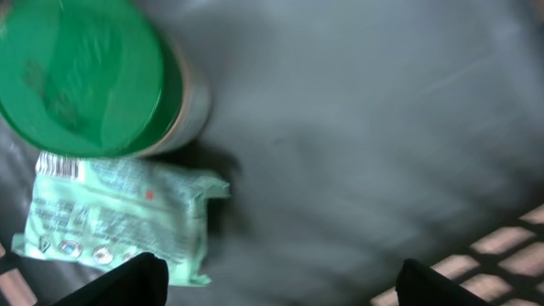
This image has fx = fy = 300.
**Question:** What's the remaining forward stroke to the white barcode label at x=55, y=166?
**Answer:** About 8.0 cm

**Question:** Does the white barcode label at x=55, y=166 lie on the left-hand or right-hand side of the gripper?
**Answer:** Left

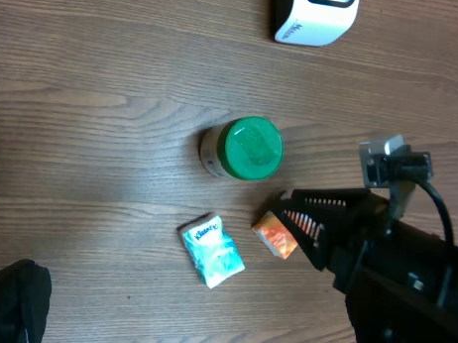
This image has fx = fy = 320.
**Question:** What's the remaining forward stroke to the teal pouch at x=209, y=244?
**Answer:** About 22.0 cm

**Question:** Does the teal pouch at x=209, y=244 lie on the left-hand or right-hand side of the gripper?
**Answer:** Right

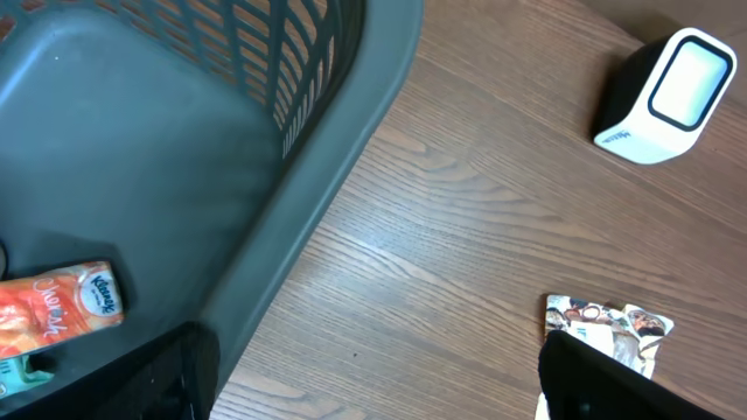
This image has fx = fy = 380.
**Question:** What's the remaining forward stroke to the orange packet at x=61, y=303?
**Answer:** About 14.6 cm

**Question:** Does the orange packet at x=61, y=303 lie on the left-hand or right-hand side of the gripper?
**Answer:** Left

